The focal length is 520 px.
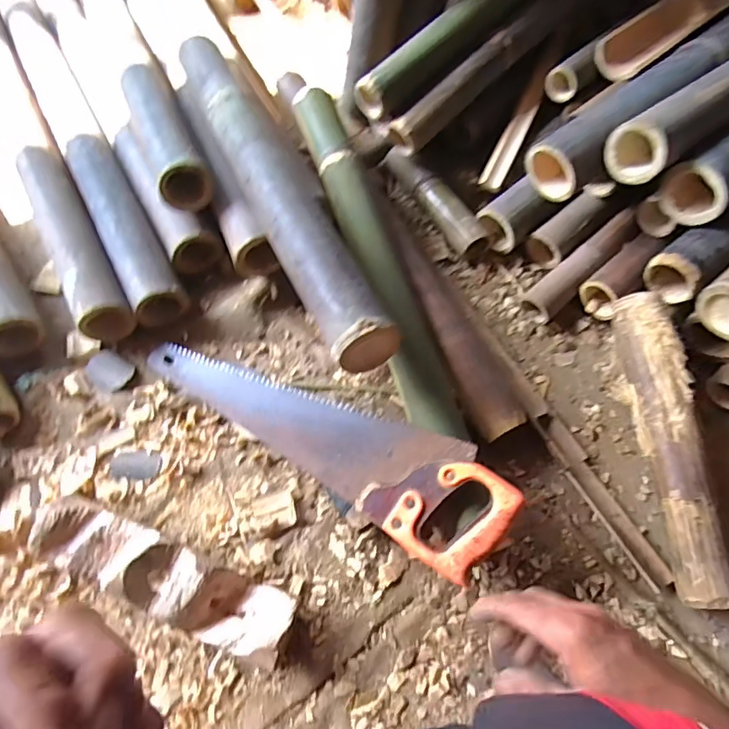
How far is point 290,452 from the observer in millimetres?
641

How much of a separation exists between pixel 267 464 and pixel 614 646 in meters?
0.422

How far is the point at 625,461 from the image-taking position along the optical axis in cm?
64.3

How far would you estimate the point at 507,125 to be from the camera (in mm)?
808

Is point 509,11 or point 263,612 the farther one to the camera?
point 509,11

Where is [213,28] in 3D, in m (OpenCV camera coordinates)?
(-0.257, -0.569, 0.884)

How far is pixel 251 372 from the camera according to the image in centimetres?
67.0

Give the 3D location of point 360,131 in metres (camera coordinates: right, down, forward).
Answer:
(-0.006, -0.396, 0.887)

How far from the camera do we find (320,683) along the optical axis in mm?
539

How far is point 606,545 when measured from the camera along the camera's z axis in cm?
60.1

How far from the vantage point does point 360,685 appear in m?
0.539

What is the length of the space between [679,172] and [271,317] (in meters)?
0.547

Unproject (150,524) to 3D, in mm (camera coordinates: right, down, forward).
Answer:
(-249, 185, 605)

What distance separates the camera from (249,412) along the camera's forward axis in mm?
659

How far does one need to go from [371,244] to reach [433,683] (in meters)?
0.499

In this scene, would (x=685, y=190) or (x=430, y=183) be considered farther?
(x=430, y=183)

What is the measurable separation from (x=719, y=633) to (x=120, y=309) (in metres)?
0.792

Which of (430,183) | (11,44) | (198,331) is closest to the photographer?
(198,331)

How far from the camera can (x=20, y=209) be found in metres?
0.828

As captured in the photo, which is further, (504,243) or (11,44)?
(11,44)

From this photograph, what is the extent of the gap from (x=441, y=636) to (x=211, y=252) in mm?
567

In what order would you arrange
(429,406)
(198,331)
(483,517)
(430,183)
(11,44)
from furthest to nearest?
1. (11,44)
2. (430,183)
3. (198,331)
4. (429,406)
5. (483,517)

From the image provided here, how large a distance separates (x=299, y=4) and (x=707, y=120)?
824mm
